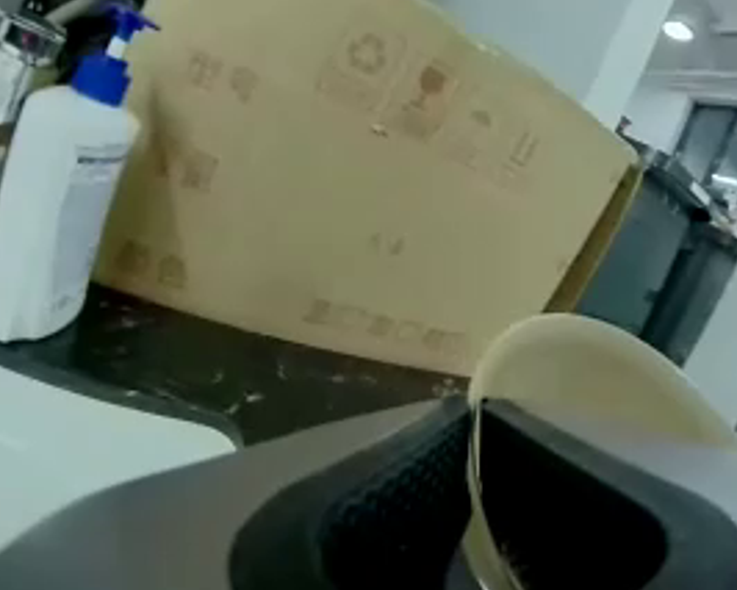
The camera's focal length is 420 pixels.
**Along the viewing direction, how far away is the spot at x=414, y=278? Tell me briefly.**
Close to 43.0 centimetres.

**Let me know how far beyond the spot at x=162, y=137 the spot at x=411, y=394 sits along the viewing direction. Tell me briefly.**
The spot at x=411, y=394 is 9.2 centimetres farther back.

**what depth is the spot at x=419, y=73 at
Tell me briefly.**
The spot at x=419, y=73 sits about 31.6 centimetres away.

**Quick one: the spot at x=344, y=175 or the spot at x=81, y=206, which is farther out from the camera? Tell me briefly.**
The spot at x=344, y=175.

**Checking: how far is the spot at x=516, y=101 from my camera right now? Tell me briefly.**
It's roughly 34.7 centimetres from the lens.

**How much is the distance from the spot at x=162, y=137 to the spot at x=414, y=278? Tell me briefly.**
Estimated: 26.3 centimetres.

